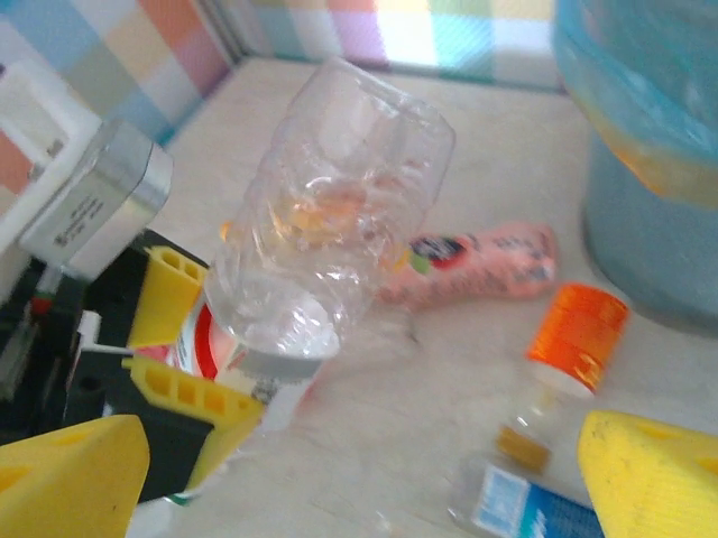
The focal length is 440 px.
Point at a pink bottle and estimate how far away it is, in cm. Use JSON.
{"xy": [484, 263], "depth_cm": 40.4}
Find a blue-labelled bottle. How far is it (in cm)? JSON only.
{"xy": [522, 504], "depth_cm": 30.0}
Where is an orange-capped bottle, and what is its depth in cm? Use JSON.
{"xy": [574, 342], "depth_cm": 34.0}
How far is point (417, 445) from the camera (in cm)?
39.1
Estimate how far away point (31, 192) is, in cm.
12.6
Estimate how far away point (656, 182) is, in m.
0.223
